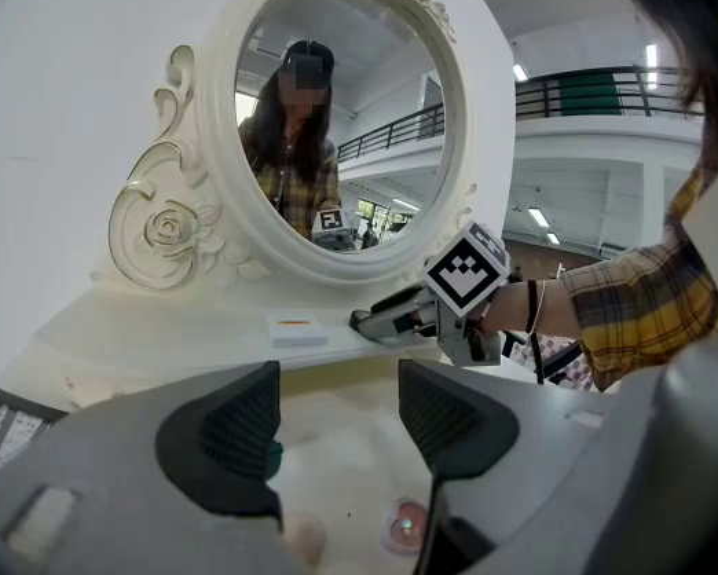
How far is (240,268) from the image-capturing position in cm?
25.0

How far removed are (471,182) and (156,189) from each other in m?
0.590

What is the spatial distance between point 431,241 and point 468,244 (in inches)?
9.18

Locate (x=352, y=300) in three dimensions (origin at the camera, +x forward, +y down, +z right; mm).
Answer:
(374, 24, -11)

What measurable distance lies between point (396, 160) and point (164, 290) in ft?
13.411

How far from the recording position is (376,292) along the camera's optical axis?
1.301 feet

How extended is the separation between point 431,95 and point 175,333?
482.2cm

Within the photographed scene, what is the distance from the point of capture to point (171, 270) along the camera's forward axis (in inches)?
7.70

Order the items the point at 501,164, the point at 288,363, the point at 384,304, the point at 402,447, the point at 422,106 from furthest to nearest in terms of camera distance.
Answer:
the point at 422,106 → the point at 501,164 → the point at 384,304 → the point at 402,447 → the point at 288,363

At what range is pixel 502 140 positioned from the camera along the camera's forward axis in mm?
538

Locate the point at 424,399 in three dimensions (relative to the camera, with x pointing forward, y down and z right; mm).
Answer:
(78, 45, 26)

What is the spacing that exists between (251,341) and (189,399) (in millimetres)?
170

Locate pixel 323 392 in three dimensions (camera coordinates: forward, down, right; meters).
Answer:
(0.287, 0.154, -0.048)

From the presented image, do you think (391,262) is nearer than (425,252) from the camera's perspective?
Yes

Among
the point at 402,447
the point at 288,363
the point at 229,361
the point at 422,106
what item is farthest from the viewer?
the point at 422,106

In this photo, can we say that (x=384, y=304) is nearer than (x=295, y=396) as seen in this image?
No

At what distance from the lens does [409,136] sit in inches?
134.34

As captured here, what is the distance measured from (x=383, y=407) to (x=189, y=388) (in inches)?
11.25

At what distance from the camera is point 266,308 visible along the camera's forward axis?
28.9cm

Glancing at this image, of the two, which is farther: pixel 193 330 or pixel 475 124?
pixel 475 124

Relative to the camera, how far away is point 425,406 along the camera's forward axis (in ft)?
0.254

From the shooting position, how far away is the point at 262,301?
0.934 ft

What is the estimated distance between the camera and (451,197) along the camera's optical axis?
40.5 centimetres
